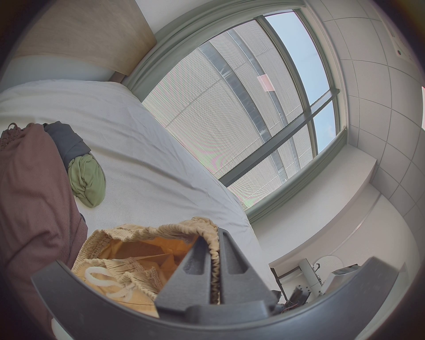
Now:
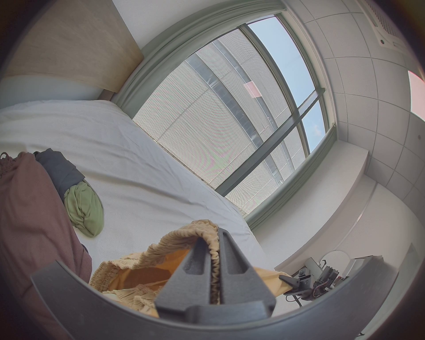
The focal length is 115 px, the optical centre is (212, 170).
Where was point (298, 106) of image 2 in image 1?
[311, 104]
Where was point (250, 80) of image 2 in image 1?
[264, 73]
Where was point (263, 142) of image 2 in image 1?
[271, 137]
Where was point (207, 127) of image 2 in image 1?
[216, 116]
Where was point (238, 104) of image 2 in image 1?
[249, 96]
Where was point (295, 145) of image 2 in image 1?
[303, 144]
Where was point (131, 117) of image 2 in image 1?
[140, 101]
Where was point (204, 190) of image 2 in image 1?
[207, 178]
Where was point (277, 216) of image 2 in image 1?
[278, 214]
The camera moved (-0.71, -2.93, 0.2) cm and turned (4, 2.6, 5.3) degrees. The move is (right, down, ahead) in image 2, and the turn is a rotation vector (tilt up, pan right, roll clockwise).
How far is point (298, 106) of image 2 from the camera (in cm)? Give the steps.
In image 1: (311, 104)
Lens distortion: too large to triangulate
Depth: about 140.8 cm
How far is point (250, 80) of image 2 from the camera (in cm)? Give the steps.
In image 1: (264, 73)
Lens distortion: too large to triangulate
Depth: about 109.7 cm
